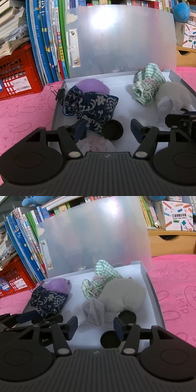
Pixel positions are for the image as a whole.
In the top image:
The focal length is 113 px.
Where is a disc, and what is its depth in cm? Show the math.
Pixel: (112, 129)
Edge pixels: (103, 125), (122, 135)
Size in pixels = sqrt((122 - 103)^2 + (135 - 125)^2) = 21 px
Actual size: about 3.3 cm
Depth = focal length * actual size / size in pixels = 113 * 3.3 / 21 = 17.8 cm
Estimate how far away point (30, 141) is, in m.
0.07
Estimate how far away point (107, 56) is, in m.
0.28
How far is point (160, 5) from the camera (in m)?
0.28
